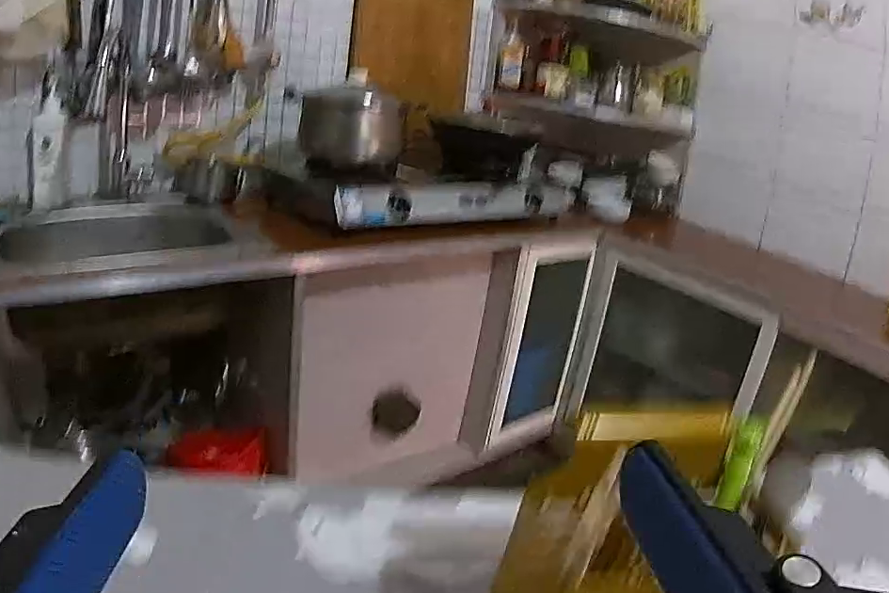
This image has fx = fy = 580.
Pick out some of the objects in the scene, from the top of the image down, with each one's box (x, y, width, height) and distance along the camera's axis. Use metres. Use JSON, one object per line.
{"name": "white bottle", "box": [28, 74, 40, 137], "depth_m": 1.141}
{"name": "stainless steel pot", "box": [297, 82, 109, 87], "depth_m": 1.200}
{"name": "gas stove", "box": [263, 152, 310, 79], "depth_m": 1.187}
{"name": "stainless steel pot", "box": [172, 158, 72, 46], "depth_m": 1.317}
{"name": "white bowl", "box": [547, 160, 36, 28], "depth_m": 1.961}
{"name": "white bowl", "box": [582, 175, 45, 28], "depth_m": 1.826}
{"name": "white bowl", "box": [589, 196, 43, 28], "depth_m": 1.634}

